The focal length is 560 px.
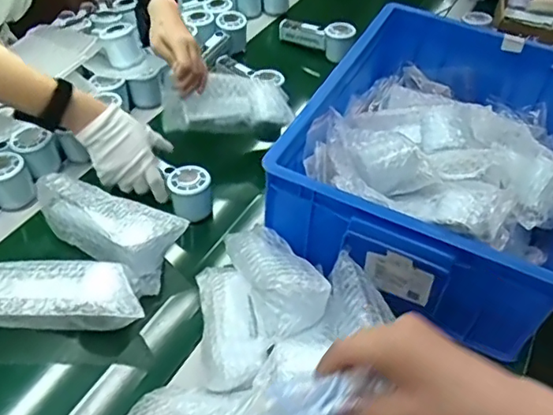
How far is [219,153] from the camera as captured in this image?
40.98 inches

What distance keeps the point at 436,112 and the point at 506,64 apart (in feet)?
0.754

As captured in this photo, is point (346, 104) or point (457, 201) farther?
point (346, 104)

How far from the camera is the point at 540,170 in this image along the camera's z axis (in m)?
0.592

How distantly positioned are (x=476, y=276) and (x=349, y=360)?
297mm

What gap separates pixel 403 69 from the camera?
0.932 metres

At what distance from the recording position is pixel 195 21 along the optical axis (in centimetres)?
102.6

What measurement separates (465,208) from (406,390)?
0.933 ft

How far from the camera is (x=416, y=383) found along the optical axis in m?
0.325

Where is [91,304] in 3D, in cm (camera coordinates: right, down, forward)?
(-20.0, 10.4, 60.3)

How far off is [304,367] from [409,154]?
0.837 ft

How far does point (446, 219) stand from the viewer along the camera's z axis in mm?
565

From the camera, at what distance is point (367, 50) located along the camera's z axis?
882 millimetres

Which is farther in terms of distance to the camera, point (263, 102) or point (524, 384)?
point (263, 102)

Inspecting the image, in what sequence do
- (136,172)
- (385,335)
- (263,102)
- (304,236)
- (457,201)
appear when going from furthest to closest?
(263,102) > (136,172) > (304,236) > (457,201) > (385,335)

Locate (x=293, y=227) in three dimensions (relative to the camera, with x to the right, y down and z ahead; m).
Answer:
(0.020, 0.024, 0.667)

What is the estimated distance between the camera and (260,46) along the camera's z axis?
1.249 metres

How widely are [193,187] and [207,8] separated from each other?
0.478 metres

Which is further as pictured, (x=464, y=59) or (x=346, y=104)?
(x=464, y=59)

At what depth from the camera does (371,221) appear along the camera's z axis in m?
0.584

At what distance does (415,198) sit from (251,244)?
19.2 cm

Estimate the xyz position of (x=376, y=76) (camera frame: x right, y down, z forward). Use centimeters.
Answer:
(16.8, -21.9, 93.9)

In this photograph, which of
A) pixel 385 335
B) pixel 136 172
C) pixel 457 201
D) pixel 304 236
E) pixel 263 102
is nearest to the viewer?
pixel 385 335
